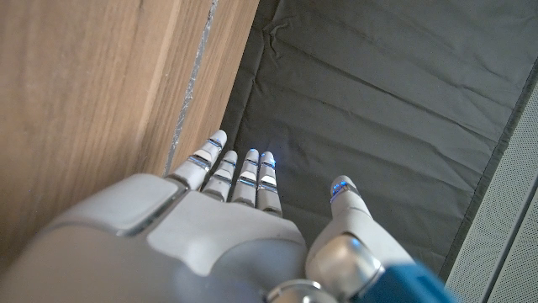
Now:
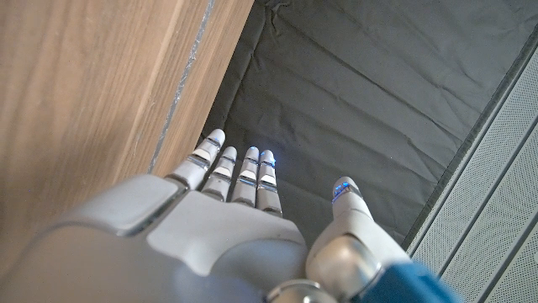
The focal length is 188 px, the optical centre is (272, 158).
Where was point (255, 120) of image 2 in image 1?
[262, 148]
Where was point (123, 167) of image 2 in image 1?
hidden
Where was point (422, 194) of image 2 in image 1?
[458, 207]
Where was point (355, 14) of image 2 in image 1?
[357, 25]
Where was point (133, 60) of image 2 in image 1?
[109, 118]
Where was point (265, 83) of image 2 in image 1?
[269, 108]
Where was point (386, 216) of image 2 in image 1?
[420, 236]
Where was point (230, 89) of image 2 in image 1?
[234, 119]
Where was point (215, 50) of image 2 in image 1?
[214, 84]
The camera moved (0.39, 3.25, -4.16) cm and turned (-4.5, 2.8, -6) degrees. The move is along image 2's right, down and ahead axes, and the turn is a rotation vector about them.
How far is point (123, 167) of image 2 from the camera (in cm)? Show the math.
Match in image 1: hidden, so can't triangulate
Estimated depth ≈ 23.2 cm
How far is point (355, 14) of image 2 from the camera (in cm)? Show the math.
Match in image 1: (357, 25)
Lens distortion: small, but non-square pixels can throw off triangulation
Estimated depth ≈ 54.1 cm
